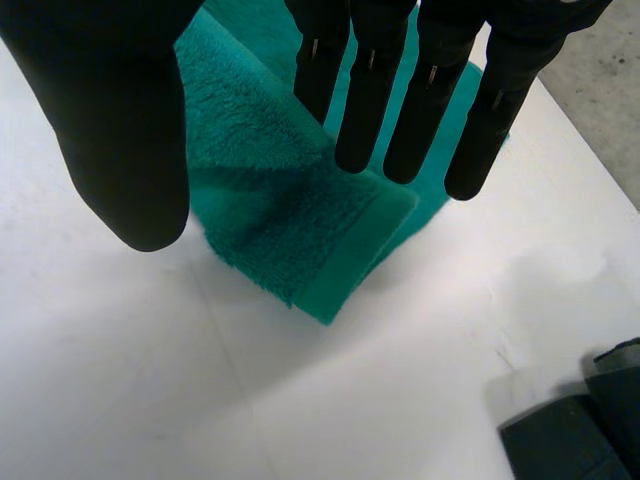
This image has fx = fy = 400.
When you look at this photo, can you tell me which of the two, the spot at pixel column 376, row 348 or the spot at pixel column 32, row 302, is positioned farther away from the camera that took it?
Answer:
the spot at pixel column 376, row 348
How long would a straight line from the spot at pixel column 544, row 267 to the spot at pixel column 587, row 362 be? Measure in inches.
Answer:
2.9 in
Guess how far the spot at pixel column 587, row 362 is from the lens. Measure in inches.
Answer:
10.6 in
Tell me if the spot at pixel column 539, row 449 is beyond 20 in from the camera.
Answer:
no
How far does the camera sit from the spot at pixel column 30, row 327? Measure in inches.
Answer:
5.2 in
